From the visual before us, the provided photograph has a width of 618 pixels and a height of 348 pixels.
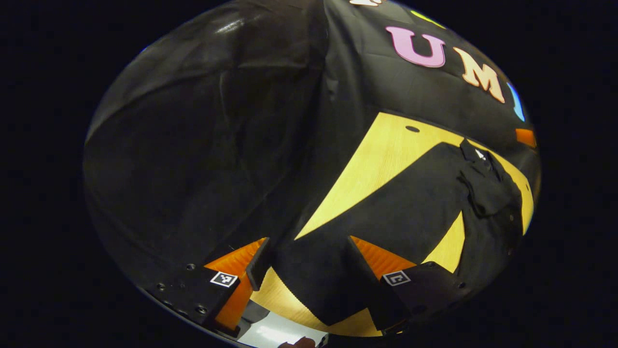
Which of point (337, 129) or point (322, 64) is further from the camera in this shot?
point (337, 129)

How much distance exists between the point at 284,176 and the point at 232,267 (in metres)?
0.395

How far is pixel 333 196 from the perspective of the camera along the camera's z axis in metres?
0.220

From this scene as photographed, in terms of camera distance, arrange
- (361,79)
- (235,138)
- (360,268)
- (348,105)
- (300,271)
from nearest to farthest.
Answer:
(360,268)
(300,271)
(235,138)
(361,79)
(348,105)

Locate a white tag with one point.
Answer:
[480, 154]

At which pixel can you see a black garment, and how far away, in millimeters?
[410, 212], 176 millimeters

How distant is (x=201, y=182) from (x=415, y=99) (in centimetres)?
89.4

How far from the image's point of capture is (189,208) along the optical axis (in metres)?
0.216

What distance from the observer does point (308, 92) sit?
507 millimetres

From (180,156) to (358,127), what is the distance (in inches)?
33.49

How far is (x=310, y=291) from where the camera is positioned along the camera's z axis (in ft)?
0.364

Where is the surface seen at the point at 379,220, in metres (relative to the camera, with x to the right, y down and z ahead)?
(0.092, 0.066, 0.177)

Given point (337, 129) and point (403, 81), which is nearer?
point (403, 81)

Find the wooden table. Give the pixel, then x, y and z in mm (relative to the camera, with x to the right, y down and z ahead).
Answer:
(386,150), at (173, -65, 307)

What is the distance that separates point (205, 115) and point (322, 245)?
28.7 cm

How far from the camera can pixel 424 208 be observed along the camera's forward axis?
175 mm

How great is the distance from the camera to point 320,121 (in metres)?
0.725

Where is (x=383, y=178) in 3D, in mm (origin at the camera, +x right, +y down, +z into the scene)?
(127, 5, 239)

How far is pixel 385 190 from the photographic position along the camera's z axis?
0.216m

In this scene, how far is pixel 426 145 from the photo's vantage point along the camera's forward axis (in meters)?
0.313
